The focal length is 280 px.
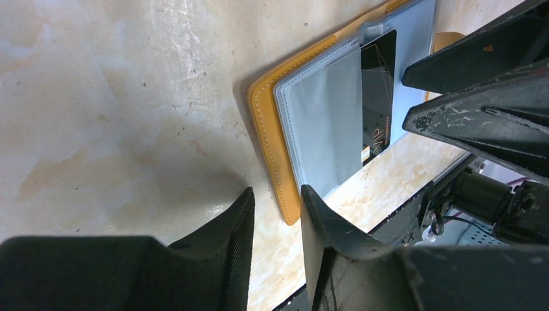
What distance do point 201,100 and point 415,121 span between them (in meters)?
0.11

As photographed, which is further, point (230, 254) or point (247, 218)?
point (247, 218)

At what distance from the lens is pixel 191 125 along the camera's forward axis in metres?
0.11

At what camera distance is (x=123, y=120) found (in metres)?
0.10

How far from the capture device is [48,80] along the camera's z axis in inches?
3.12

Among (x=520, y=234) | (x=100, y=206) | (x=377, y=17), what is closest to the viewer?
(x=100, y=206)

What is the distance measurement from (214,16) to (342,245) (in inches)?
3.52

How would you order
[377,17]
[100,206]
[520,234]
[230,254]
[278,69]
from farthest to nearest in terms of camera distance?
[520,234], [377,17], [278,69], [100,206], [230,254]

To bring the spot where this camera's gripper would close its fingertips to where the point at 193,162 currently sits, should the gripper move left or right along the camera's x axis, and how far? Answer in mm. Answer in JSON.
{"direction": "left", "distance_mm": 37}

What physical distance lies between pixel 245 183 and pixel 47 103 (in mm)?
88

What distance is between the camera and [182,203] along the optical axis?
0.13m

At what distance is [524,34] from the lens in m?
0.14

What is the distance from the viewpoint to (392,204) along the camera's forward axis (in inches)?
12.01

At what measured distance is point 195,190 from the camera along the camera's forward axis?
0.13 meters

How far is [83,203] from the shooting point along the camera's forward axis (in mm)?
99

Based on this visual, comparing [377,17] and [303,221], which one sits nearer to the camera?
[303,221]

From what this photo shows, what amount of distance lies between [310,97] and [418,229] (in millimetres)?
341

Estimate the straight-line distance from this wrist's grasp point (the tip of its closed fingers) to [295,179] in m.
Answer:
0.01

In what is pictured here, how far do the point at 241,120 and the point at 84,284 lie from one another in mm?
103

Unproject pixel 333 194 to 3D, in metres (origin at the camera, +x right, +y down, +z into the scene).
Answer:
(0.042, 0.030, 0.214)

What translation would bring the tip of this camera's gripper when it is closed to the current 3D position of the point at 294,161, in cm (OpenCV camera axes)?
(0.8, -1.6, 0.0)

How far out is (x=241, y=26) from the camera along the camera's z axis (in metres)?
0.11

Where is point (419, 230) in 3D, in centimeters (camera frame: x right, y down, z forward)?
(20.2, 10.8, 39.9)

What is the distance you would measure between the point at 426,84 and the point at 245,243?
0.15 metres

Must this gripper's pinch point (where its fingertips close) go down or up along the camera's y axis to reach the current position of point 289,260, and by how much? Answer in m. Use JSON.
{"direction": "down", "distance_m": 0.060}

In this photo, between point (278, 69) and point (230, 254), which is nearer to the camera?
point (230, 254)

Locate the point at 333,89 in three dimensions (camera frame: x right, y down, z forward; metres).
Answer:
(0.028, -0.034, 0.145)
